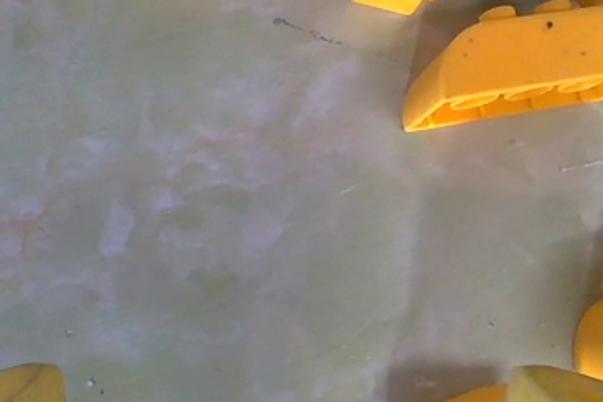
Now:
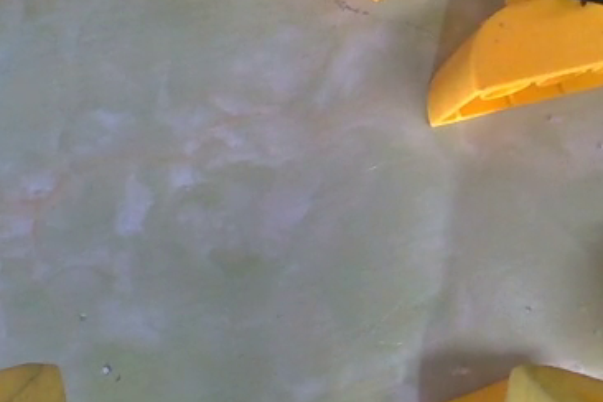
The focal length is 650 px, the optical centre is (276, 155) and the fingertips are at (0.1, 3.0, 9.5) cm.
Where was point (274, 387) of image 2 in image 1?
[249, 399]
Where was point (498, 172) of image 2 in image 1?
[464, 194]
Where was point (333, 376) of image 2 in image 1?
[306, 388]
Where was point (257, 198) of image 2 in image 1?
[235, 220]
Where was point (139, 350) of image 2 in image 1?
[122, 364]
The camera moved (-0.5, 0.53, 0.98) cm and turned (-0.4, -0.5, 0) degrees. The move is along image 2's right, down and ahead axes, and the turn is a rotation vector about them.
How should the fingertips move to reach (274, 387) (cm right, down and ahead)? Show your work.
In image 1: (249, 399)
Lens distortion: small
With the camera's turn undone = (249, 399) rotated by (0.4, 0.5, 0) degrees = (255, 394)
Shift in x = 255 - 274 = -19 px
Pixels from centre = 255 - 276 = -21 px
Depth = (focal length * move right - pixels from centre * move ahead) / shift = (650 * (-0.5) - (-21) * 0.98) / (-19) = (-325 - (-20.58)) / (-19) = -304.42 / (-19) = 16.0 cm
Right of the camera = (x - centre x) * depth / focal length = (274 - 276) * 16.0 / 650 = 0.0 cm
Down from the camera = (y - centre y) * depth / focal length = (387 - 155) * 16.0 / 650 = 5.7 cm
From the fingertips = (right, down, depth) - fingertips = (0.0, 5.7, 16.0) - (0.1, 3.0, 9.5) = (-0.1, 2.7, 6.5) cm
Would closing now pinch that exact spot? no
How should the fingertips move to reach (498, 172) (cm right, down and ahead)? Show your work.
In image 1: (464, 194)
Lens distortion: small
With the camera's turn undone = (464, 194) rotated by (0.4, 0.5, 0) degrees = (470, 190)
Shift in x = 470 - 498 = -28 px
Pixels from centre = 470 - 276 = 194 px
Depth = (focal length * move right - pixels from centre * move ahead) / shift = (650 * (-0.5) - 194 * 0.98) / (-28) = (-325 - 190.12) / (-28) = -515.12 / (-28) = 18.4 cm
Right of the camera = (x - centre x) * depth / focal length = (498 - 276) * 18.4 / 650 = 6.3 cm
Down from the camera = (y - centre y) * depth / focal length = (172 - 155) * 18.4 / 650 = 0.5 cm
From the fingertips = (right, down, depth) - fingertips = (6.3, 0.5, 18.4) - (0.1, 3.0, 9.5) = (6.2, -2.5, 8.9) cm
Would closing now pinch that exact spot? no
